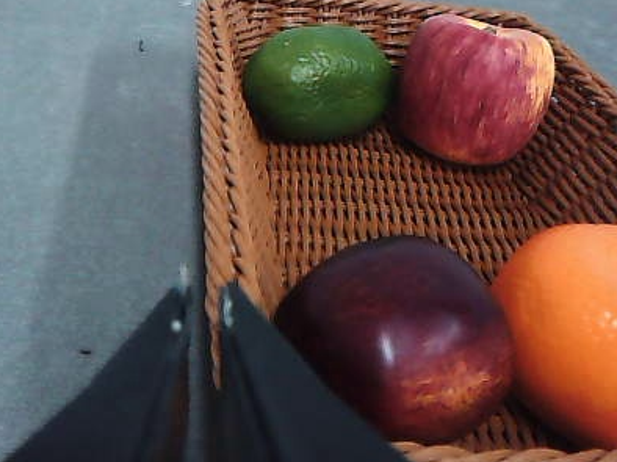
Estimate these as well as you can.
Operator: How wide must the gripper open to fit around the red-yellow apple at [475, 77]?
A. 10.4 cm
B. 6.8 cm
Robot: B.
Operator: Camera distance of the red-yellow apple at [475, 77]?
A. 64.8 cm
B. 32.7 cm
Robot: B.
Operator: Which is at a greater distance from the camera, the green citrus at [318, 82] or the orange at [595, 296]?
A. the orange
B. the green citrus
Robot: B.
